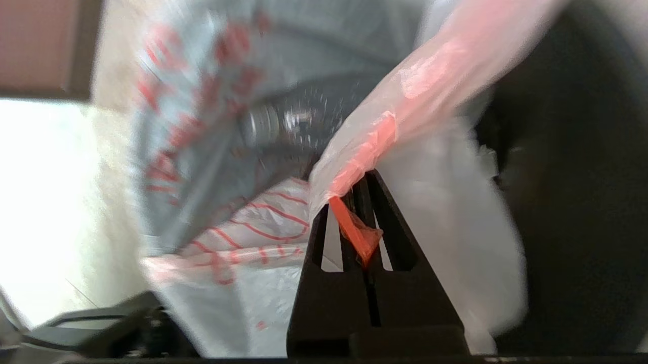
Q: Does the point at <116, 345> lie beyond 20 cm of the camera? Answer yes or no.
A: yes
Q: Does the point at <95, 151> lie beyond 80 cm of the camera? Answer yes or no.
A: no
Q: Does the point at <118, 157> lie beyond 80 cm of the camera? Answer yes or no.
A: no
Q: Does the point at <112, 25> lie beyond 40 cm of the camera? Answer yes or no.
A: yes
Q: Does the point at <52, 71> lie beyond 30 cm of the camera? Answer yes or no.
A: yes
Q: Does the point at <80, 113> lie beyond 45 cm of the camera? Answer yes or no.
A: yes
